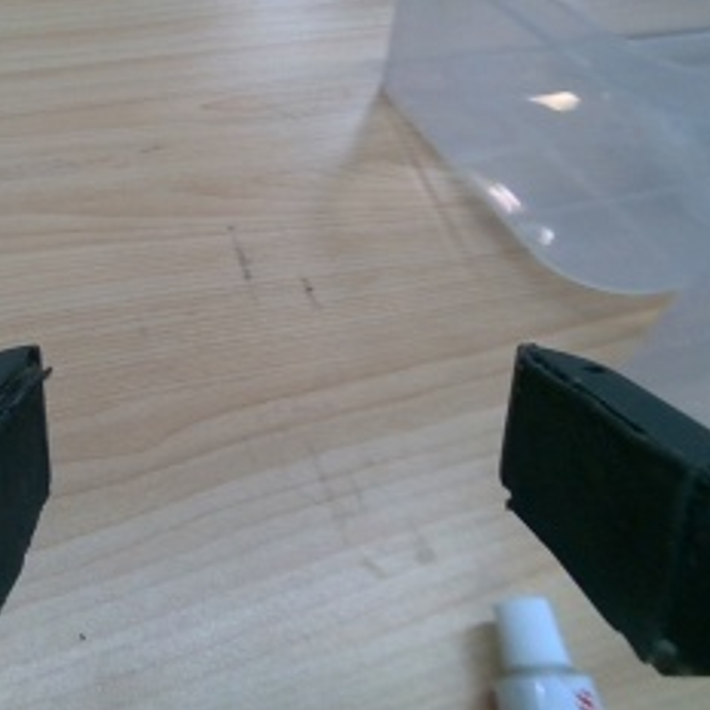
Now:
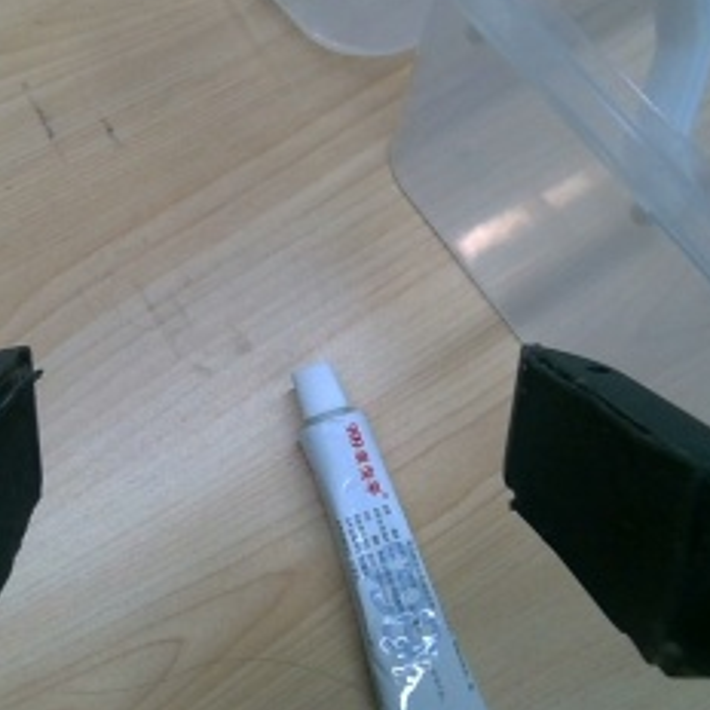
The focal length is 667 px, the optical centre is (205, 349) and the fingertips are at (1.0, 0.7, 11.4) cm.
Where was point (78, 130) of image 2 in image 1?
[276, 280]
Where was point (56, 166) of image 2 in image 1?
[247, 307]
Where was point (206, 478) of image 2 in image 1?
[357, 708]
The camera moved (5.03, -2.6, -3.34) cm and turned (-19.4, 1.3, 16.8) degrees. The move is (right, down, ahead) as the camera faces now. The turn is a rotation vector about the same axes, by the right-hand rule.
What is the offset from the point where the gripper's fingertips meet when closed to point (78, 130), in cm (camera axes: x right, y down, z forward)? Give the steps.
Match in image 1: (276, 280)
Lens distortion: small
With the camera's turn undone = (276, 280) rotated by (19.4, -1.3, -16.8) degrees = (207, 19)
Shift in x = 207 - 78 = 129 px
Pixels from centre = 207 - 205 = 2 px
Depth = (focal length * move right - pixels from centre * move ahead) / shift = (667 * 5.03 - 2 * (-3.34)) / 129 = (3355.01 - (-6.68)) / 129 = 3361.69 / 129 = 26.1 cm
Right of the camera = (x - centre x) * depth / focal length = (78 - 205) * 26.1 / 667 = -5.0 cm
Down from the camera = (y - centre y) * depth / focal length = (130 - 349) * 26.1 / 667 = -8.6 cm
From the fingertips = (right, down, depth) - fingertips = (-5.0, -8.6, 26.1) - (1.0, 0.7, 11.4) = (-6.0, -9.3, 14.7) cm
Between the fingers? no
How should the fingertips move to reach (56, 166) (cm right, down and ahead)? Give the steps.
Match in image 1: (247, 307)
Lens distortion: small
With the camera's turn undone = (247, 307) rotated by (19.4, -1.3, -16.8) degrees = (185, 60)
Shift in x = 185 - 56 = 129 px
Pixels from centre = 185 - 205 = -20 px
Depth = (focal length * move right - pixels from centre * move ahead) / shift = (667 * 5.03 - (-20) * (-3.34)) / 129 = (3355.01 - 66.8) / 129 = 3288.21 / 129 = 25.5 cm
Right of the camera = (x - centre x) * depth / focal length = (56 - 205) * 25.5 / 667 = -5.7 cm
Down from the camera = (y - centre y) * depth / focal length = (166 - 349) * 25.5 / 667 = -7.0 cm
From the fingertips = (right, down, depth) - fingertips = (-5.7, -7.0, 25.5) - (1.0, 0.7, 11.4) = (-6.7, -7.7, 14.1) cm
Between the fingers? no
